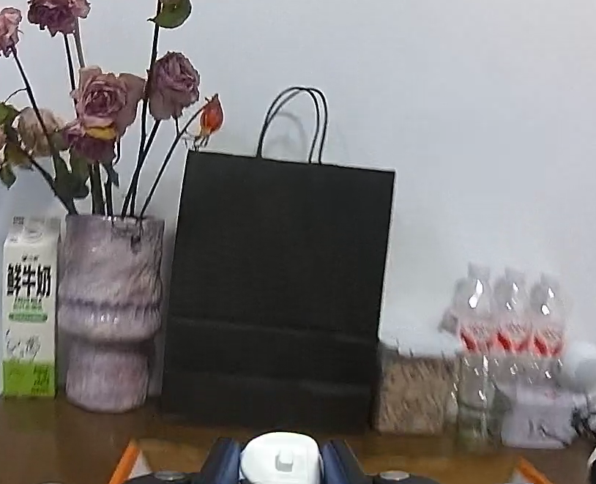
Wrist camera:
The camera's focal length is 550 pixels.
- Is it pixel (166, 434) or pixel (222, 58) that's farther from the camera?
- pixel (222, 58)
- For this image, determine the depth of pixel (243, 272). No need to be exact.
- 640 millimetres
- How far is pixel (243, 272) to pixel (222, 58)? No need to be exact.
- 310 millimetres
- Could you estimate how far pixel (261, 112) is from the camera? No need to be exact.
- 739 millimetres
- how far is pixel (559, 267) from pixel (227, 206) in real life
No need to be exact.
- 511 millimetres
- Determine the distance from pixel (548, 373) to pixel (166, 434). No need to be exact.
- 542 millimetres
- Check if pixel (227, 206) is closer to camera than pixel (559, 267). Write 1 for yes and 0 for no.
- 1
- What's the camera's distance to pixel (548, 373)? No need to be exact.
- 729 millimetres
